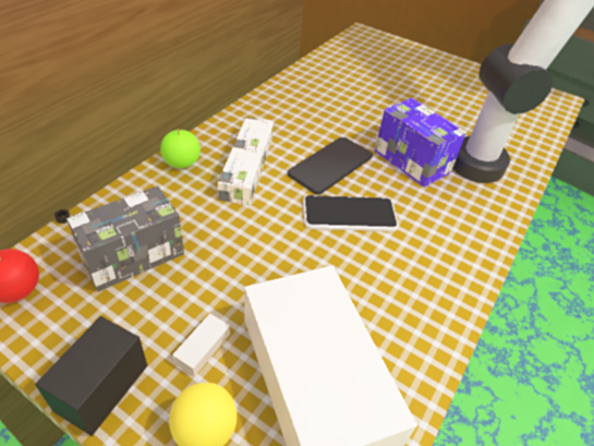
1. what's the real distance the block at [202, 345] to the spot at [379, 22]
2.564 meters or so.
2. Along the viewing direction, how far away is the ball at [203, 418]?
The camera is 0.453 meters from the ball at [203, 418].
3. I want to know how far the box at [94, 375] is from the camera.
It's 0.471 meters away.
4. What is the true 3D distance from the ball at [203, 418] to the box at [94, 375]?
Best guess: 0.117 meters.
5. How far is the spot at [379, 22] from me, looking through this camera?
Roughly 2.701 meters.
